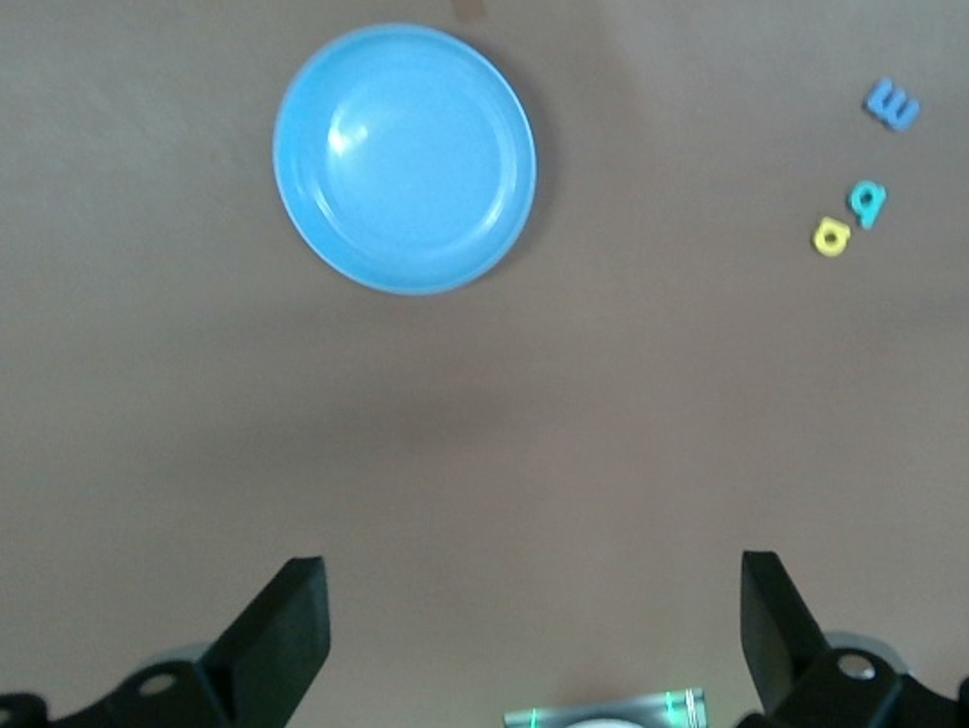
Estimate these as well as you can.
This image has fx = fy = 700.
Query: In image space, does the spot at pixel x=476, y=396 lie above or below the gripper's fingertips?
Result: above
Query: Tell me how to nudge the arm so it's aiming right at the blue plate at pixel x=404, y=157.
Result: 128 mm to the left, then 141 mm up
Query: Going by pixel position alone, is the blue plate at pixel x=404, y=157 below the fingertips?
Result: no
